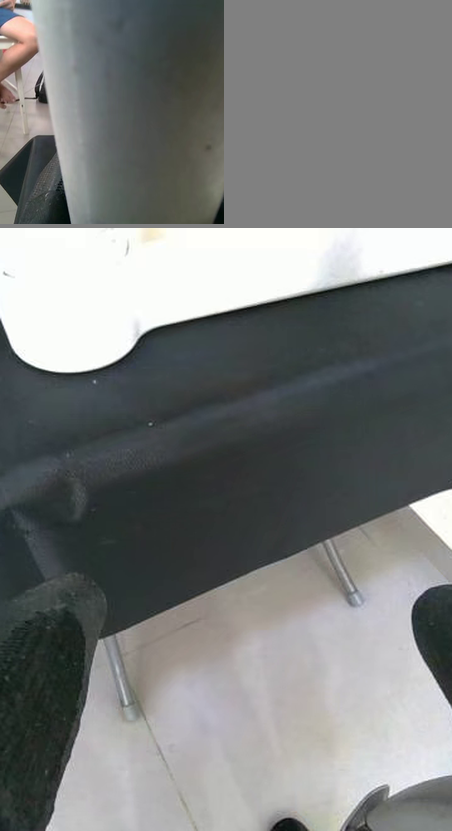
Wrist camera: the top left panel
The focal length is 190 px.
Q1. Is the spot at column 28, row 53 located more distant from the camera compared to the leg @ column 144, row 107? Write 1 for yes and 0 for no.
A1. 1

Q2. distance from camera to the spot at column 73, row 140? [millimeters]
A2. 56 mm

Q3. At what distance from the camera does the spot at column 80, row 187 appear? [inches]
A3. 2.4 in

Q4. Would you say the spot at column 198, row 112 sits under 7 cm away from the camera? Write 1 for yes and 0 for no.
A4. 1

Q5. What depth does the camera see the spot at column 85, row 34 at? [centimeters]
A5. 4.4 cm

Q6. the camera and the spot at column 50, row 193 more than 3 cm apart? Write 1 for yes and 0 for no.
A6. 1

